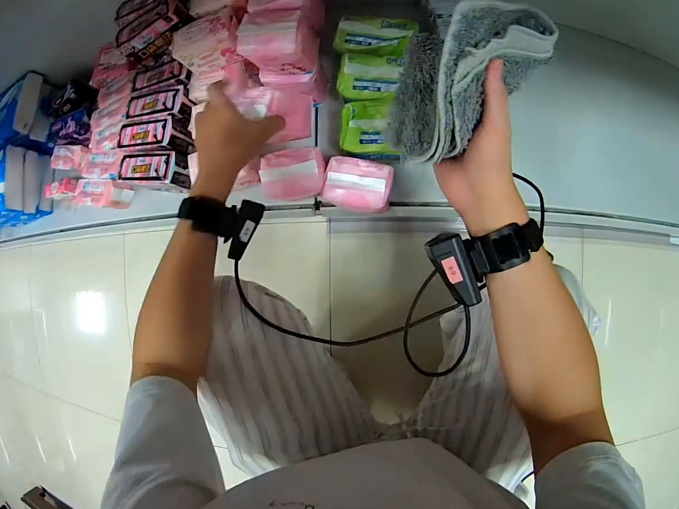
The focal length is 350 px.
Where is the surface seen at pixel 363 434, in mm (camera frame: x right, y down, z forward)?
(35, 262, 458)

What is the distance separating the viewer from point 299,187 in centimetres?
48.1

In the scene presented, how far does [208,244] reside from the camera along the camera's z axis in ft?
1.180

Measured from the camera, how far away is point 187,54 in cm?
45.9

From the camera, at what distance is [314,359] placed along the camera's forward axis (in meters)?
0.432

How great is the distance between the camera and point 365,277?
74.8 cm

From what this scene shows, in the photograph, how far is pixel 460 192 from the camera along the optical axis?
11.75 inches

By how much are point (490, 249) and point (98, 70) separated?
2.758ft

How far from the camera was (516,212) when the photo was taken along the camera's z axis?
10.78 inches

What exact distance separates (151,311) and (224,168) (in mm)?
173

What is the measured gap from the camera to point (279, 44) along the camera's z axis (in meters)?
0.387

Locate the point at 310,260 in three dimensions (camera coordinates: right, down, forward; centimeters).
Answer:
(-6.6, 1.4, 78.6)

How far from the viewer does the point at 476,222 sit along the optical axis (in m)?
0.293

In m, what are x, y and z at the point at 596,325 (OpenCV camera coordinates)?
(0.322, 0.081, 0.341)

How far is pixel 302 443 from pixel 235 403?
103mm
